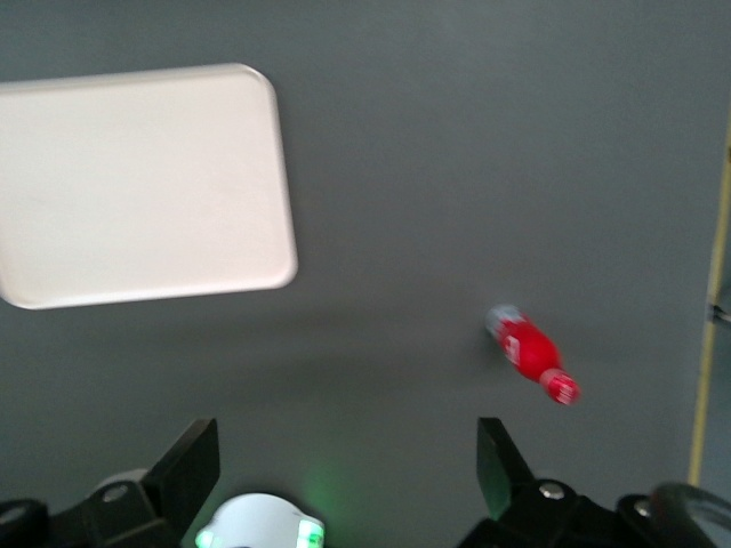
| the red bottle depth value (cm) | 48.1 |
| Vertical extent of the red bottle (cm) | 18.5 |
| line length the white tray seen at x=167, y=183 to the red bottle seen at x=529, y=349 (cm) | 46.8 |
